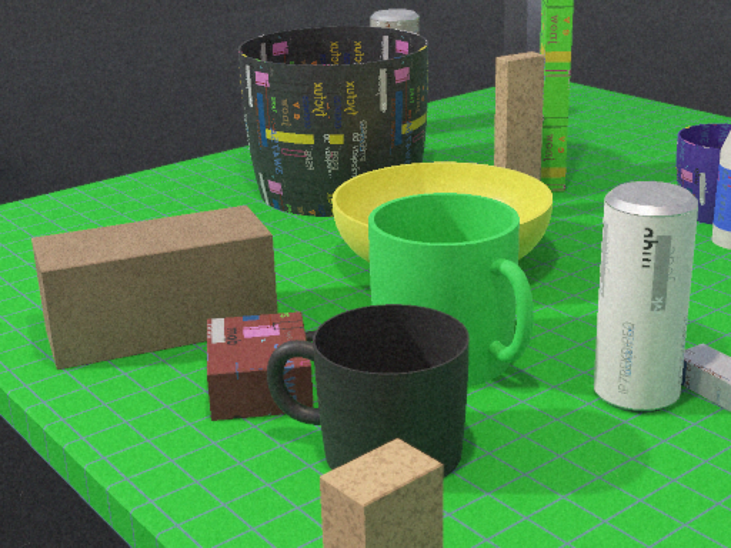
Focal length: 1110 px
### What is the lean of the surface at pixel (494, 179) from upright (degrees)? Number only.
7

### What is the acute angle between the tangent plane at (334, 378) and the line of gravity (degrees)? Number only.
1

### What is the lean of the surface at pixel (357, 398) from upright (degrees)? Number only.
2

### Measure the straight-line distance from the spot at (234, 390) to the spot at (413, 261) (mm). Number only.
134

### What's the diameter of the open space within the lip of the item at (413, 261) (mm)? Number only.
90

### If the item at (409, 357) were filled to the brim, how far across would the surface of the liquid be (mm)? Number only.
84

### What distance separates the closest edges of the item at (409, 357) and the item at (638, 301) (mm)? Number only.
95

